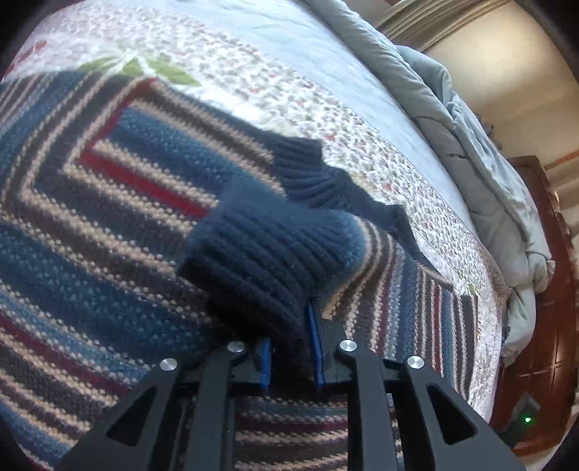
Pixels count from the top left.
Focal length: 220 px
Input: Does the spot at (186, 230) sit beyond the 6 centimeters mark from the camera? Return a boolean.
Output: True
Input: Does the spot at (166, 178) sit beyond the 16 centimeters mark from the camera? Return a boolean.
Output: False
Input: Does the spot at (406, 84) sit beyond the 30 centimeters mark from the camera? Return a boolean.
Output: True
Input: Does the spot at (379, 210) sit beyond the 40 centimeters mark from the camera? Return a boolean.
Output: False
